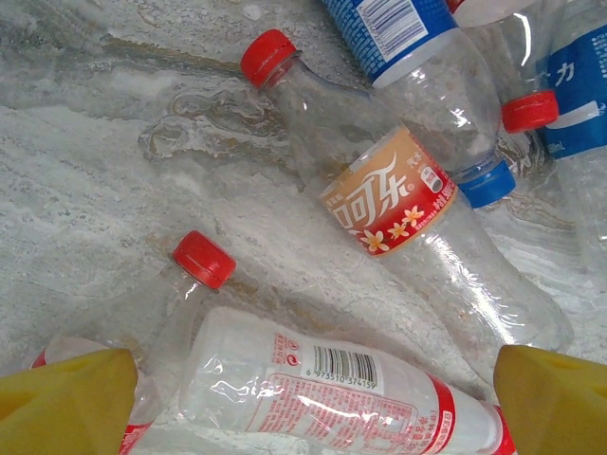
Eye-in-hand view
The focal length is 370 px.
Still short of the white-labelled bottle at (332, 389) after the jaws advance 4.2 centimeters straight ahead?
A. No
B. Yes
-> B
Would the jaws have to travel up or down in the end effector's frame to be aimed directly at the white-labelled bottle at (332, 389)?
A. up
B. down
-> B
